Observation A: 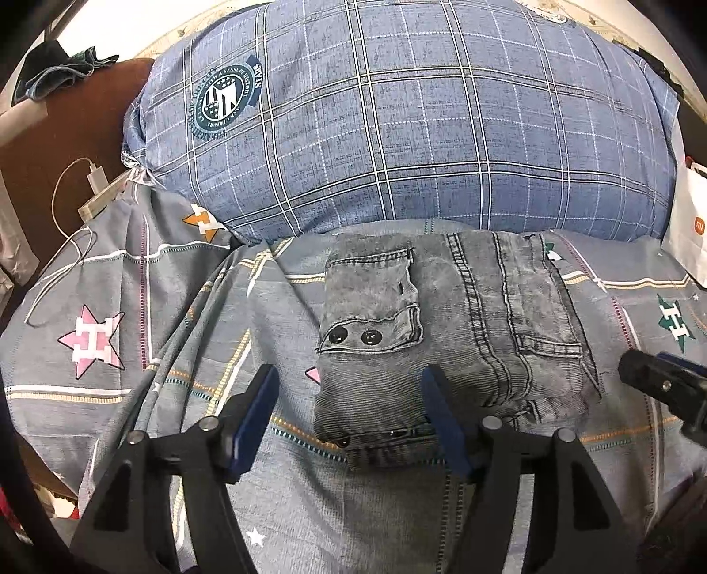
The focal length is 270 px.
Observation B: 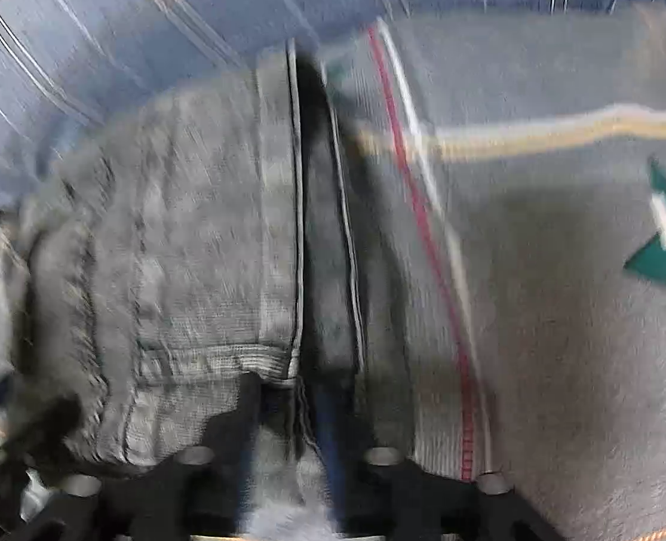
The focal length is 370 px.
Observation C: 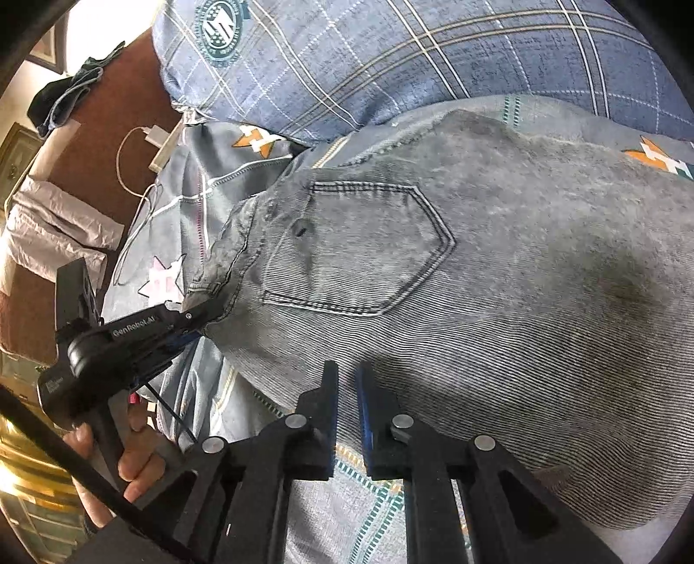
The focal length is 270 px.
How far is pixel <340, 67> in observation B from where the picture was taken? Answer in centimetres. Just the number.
22.5

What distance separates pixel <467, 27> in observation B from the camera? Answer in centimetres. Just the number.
20.8

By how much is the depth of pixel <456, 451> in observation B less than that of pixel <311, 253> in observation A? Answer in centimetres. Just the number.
25.2

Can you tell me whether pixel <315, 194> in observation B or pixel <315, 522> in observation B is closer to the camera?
pixel <315, 522> in observation B

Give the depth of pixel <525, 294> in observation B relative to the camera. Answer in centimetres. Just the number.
13.4

